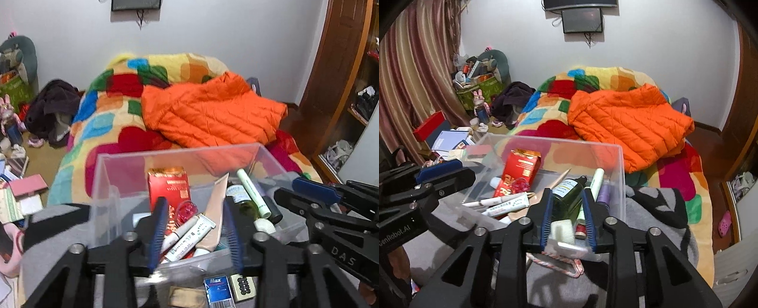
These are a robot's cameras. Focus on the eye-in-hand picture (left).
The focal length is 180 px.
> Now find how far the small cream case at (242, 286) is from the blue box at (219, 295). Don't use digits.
one inch
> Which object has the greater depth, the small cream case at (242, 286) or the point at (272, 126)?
the point at (272, 126)
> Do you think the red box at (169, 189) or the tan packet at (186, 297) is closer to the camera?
the tan packet
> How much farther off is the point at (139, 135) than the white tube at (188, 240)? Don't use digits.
twelve inches
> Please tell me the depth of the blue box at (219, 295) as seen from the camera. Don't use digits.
six inches
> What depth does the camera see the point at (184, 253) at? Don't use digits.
seven inches
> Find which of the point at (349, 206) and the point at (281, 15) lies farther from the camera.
the point at (281, 15)
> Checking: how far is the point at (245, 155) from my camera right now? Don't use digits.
twelve inches
